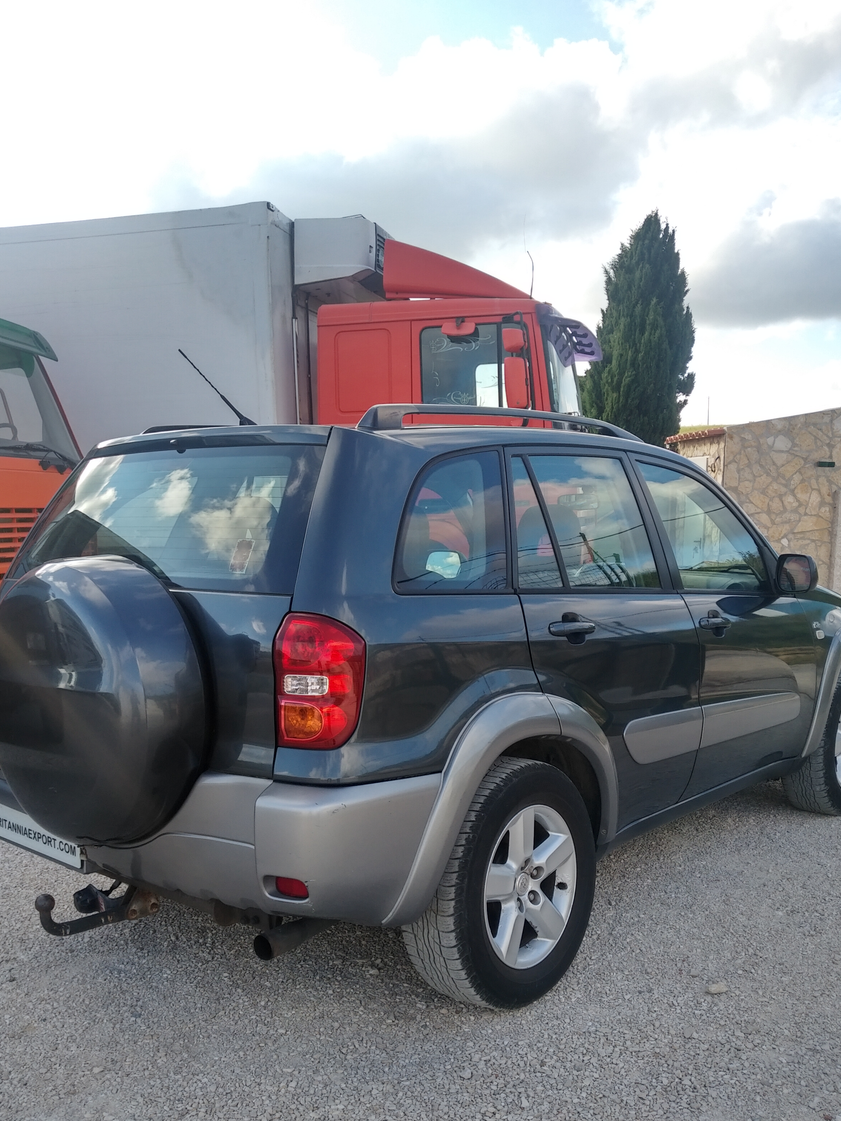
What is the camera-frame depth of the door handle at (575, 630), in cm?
282.1
